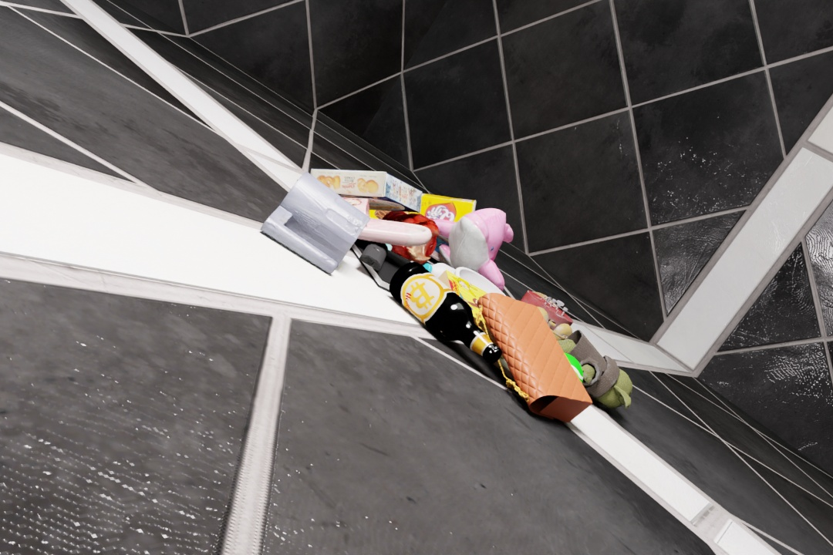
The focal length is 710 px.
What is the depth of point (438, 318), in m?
0.904
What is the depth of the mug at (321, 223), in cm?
91.8
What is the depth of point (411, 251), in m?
1.215
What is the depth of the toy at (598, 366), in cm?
116.3
